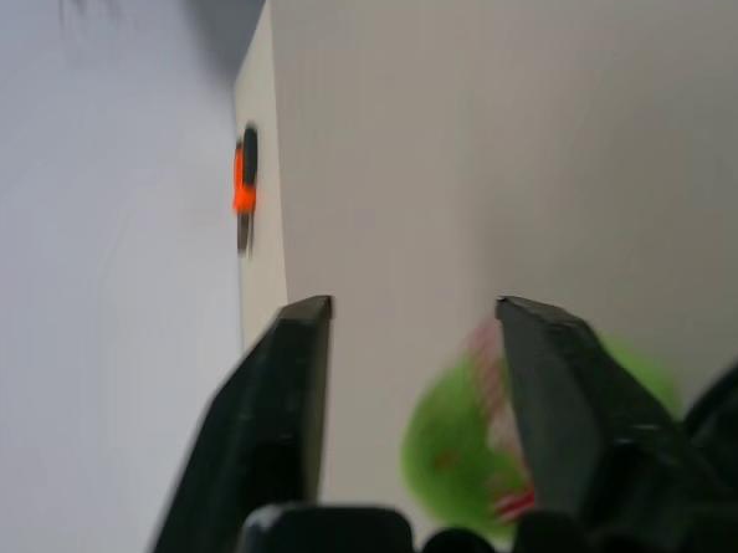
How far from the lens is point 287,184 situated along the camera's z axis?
0.502m

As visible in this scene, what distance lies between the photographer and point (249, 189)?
562 mm

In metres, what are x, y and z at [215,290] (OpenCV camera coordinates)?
(-0.197, 0.018, 0.633)

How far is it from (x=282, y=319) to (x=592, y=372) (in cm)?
4.9

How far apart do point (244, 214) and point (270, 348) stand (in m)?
0.524

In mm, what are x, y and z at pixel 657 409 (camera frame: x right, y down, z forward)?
(41, 19, 69)

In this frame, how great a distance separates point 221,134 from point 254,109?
11.8cm

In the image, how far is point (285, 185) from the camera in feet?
1.676

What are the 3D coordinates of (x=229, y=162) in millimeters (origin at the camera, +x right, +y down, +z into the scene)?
(-194, -159, 679)

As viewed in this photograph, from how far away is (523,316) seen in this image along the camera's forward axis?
0.093 m

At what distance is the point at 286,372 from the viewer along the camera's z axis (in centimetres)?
7.1

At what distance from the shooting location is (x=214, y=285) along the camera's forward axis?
0.635 meters

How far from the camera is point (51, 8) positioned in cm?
60.1

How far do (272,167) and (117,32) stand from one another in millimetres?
343

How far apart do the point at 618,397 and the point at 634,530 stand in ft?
0.068

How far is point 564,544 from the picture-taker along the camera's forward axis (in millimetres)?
58

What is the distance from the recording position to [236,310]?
2.101ft
